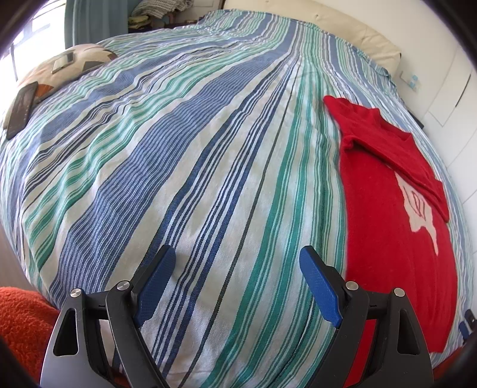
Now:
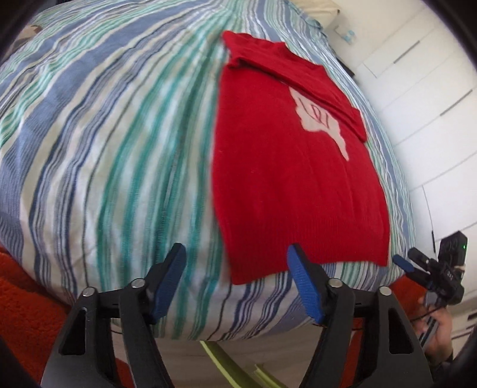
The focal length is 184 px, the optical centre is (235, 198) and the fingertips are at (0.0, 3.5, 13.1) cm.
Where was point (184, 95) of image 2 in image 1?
[315, 197]
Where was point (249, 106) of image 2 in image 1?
[372, 210]
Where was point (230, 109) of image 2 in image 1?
[358, 218]
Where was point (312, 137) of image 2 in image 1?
[417, 239]
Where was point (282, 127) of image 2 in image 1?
[398, 235]
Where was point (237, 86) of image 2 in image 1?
[357, 179]
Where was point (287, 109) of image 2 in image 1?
[399, 206]
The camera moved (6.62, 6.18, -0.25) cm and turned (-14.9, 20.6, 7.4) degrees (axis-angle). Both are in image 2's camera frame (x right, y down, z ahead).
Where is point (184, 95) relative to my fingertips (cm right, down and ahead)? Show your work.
Same point in image 1: (315, 197)
Lens distortion: too large to triangulate
Depth ≈ 17.4 cm
Right of the camera ≈ -5.6 cm
Down from the camera ≈ -11.4 cm
From the fingertips = (right, down, depth) - fingertips = (-5.6, -11.4, 17.4) - (0.0, 3.5, 13.1) = (-5.6, -14.9, 4.3) cm
If I closed now, would that point be between the fingertips? no
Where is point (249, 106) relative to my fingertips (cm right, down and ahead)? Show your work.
Same point in image 1: (372, 210)
Lens distortion: too large to triangulate
Depth ≈ 20.6 cm
Right of the camera ≈ 1.7 cm
Down from the camera ≈ -11.4 cm
From the fingertips = (right, down, depth) - fingertips = (1.7, -11.4, 20.6) - (0.0, 3.5, 13.1) = (1.7, -14.9, 7.5) cm
If I closed now, would that point be between the fingertips? no
